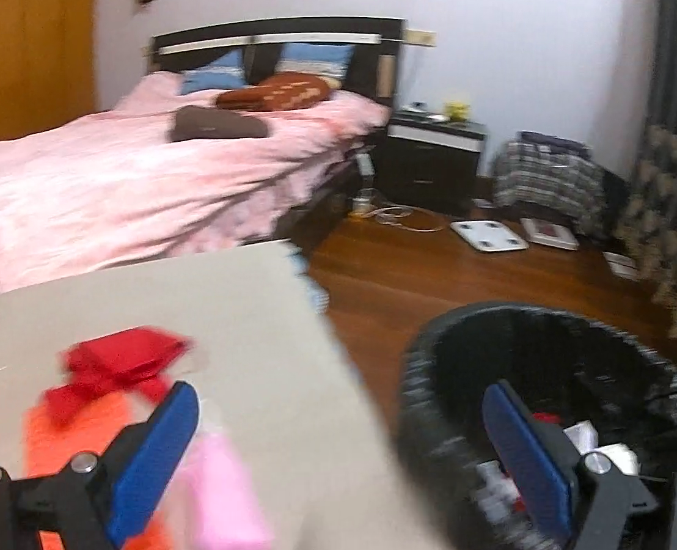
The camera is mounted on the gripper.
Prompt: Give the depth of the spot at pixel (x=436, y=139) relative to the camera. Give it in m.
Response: Around 1.76 meters.

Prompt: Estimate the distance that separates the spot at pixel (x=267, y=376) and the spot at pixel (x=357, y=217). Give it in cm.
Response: Somewhere around 158 centimeters.

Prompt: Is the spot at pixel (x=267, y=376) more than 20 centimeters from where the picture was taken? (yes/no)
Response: Yes.

